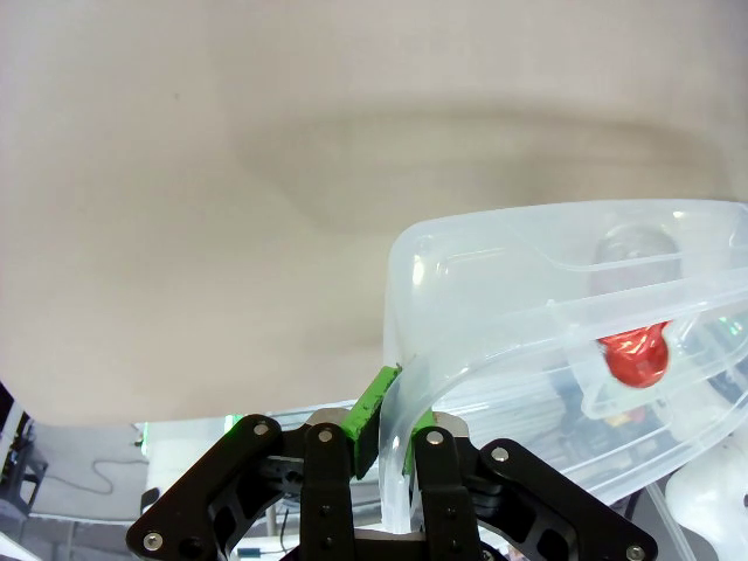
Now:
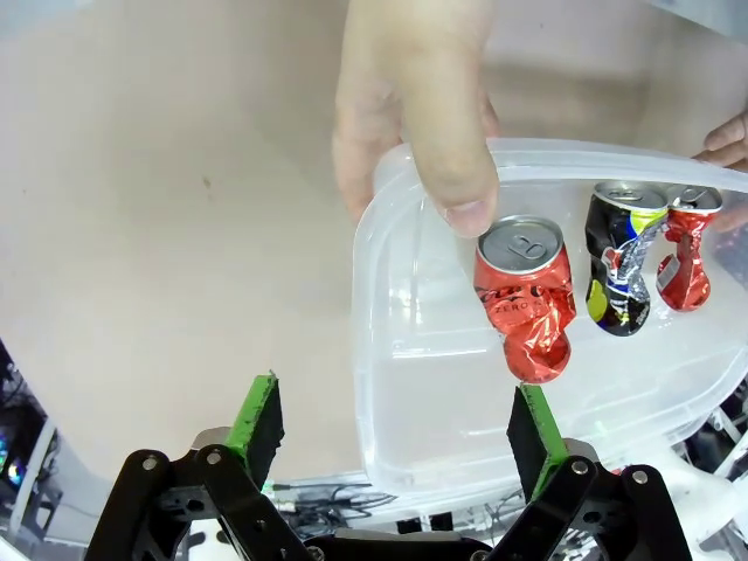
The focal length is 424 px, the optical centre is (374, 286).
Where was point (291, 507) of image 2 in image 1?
hidden
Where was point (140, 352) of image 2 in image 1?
[56, 226]
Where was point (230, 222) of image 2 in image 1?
[167, 18]
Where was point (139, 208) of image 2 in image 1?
[60, 18]
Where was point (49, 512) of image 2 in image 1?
[34, 485]
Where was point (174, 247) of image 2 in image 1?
[96, 62]
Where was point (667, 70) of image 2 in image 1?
out of view
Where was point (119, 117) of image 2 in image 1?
out of view
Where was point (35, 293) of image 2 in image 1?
out of view
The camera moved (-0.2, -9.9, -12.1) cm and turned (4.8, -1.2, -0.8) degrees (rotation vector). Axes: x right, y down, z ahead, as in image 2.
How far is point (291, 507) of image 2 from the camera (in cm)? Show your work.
Match in image 1: hidden, so can't triangulate
Depth ~ 81.6 cm
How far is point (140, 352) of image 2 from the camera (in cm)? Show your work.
Match in image 1: (56, 226)
Lens distortion: too large to triangulate
Depth ~ 40.2 cm
